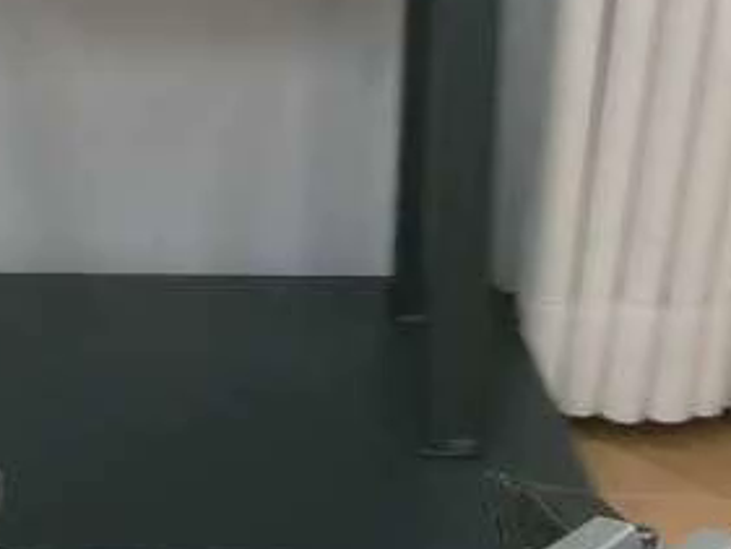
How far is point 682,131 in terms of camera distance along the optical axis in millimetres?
788

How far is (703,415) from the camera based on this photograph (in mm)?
879

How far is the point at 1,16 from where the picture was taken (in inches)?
34.68

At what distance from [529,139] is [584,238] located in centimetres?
11.2

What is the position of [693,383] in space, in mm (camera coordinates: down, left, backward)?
(87, -256, -866)

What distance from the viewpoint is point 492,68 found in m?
0.641

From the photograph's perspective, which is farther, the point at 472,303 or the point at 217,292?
the point at 217,292

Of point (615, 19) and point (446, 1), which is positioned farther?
point (615, 19)

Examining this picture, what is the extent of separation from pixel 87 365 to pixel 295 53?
335mm

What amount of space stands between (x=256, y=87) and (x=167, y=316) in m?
0.223

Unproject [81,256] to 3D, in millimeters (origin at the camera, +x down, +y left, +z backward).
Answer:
(-18, 278, -973)

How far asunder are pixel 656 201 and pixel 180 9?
0.425 m

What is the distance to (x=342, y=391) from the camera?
2.539 ft

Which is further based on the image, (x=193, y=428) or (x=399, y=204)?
(x=399, y=204)

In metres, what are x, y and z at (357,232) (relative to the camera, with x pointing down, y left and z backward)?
(-0.039, 0.010, -0.976)

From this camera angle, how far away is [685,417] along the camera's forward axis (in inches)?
34.43

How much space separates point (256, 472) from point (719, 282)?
1.311ft

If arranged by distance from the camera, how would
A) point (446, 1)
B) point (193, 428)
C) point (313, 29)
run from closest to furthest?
1. point (446, 1)
2. point (193, 428)
3. point (313, 29)

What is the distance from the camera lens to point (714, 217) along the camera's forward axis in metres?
0.818

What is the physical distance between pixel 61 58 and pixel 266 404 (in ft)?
1.268

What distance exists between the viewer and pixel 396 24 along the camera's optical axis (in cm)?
90.2

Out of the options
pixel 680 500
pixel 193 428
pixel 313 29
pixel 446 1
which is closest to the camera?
pixel 446 1

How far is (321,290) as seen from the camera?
93.5 centimetres
